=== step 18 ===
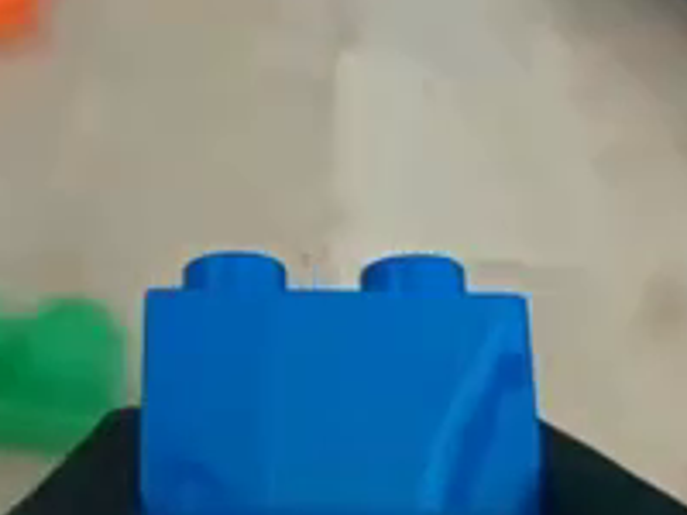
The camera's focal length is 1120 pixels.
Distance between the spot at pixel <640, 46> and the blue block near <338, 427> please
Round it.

42 centimetres

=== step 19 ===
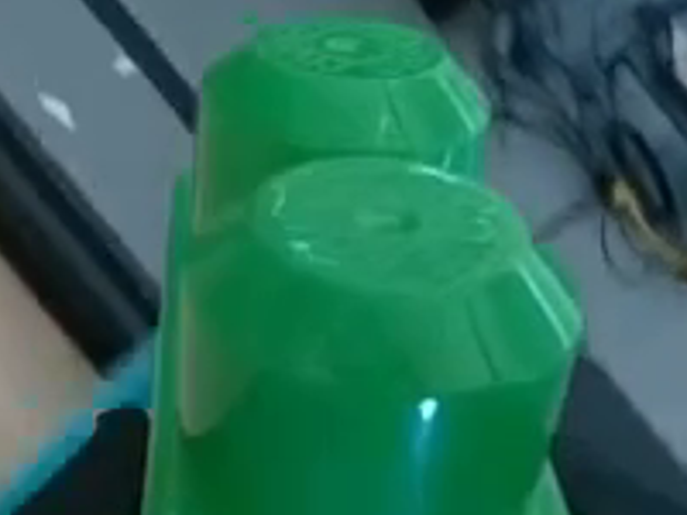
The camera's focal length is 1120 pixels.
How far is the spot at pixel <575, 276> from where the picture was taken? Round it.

227 centimetres

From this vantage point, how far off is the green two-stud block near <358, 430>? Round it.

7 centimetres

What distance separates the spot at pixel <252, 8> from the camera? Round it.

197 centimetres

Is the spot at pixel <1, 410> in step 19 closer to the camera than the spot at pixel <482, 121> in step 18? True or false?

true

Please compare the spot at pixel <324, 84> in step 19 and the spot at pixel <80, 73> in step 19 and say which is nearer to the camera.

the spot at pixel <324, 84> in step 19

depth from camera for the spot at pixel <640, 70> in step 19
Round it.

270 centimetres

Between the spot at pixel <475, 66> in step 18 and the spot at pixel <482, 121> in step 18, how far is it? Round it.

3 centimetres

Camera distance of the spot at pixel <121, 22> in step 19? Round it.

171 centimetres

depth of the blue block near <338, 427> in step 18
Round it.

8 centimetres

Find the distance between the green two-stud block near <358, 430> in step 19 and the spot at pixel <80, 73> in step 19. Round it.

160 centimetres

